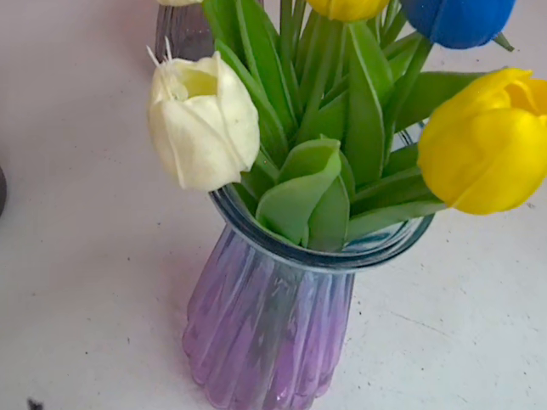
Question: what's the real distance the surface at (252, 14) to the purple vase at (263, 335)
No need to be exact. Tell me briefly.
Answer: distance from the surface at (252, 14) to the purple vase at (263, 335) is roughly 16cm

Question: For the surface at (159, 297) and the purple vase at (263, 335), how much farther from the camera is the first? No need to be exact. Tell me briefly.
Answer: Depth-wise, the surface at (159, 297) exceeds the purple vase at (263, 335) by 12cm.

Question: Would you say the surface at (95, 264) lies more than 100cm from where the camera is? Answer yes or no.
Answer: No

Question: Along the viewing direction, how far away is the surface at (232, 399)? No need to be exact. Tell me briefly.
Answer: Relative to the camera, the surface at (232, 399) sits at a depth of 36cm.

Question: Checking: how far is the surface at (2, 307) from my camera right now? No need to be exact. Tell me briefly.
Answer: The estimated depth of the surface at (2, 307) from the camera is 40cm.

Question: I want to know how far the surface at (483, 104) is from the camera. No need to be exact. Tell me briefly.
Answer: From the viewpoint of this photo, the surface at (483, 104) is 15cm away.

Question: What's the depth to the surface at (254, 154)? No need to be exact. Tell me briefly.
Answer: In this image, the depth of the surface at (254, 154) is roughly 17cm.

